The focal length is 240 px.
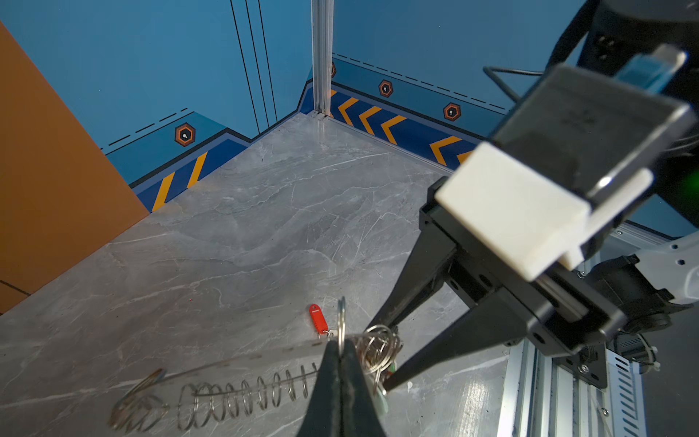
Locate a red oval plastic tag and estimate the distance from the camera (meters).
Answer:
(319, 319), 0.405 meters

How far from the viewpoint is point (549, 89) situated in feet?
0.209

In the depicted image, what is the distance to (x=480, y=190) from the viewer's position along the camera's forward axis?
69 mm

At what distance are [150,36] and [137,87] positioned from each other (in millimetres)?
79

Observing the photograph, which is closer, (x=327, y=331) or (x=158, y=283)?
(x=327, y=331)

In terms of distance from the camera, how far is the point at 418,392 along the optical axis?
1.173 feet

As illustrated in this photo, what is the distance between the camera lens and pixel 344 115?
851 millimetres

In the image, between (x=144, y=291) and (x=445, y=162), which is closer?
(x=144, y=291)

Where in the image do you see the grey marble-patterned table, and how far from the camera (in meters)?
[265, 227], 0.517 meters

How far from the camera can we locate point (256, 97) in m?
0.631

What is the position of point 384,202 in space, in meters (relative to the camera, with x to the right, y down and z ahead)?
(0.104, -0.026, 0.581)

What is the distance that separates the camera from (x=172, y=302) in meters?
0.412

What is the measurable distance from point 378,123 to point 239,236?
54.2 centimetres

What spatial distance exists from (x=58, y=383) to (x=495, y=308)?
21.32 inches

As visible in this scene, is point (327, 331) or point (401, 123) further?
point (401, 123)

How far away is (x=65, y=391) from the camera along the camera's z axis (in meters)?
0.332

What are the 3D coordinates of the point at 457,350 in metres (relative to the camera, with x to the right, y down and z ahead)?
(0.057, 0.063, 0.121)

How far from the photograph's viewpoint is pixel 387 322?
141 millimetres

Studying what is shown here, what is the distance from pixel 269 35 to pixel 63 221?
1.753ft
